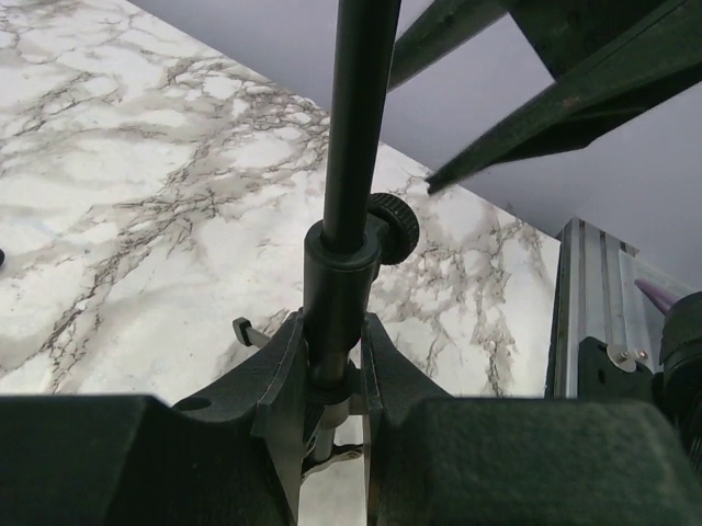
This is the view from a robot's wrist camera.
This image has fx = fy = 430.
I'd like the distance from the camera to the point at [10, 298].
25.4 centimeters
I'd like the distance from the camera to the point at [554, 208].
55.3 centimeters
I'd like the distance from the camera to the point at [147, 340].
26.5 centimeters
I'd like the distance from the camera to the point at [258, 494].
5.8 centimeters
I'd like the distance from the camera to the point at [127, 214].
32.5 centimeters
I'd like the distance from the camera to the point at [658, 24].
10.0 centimeters
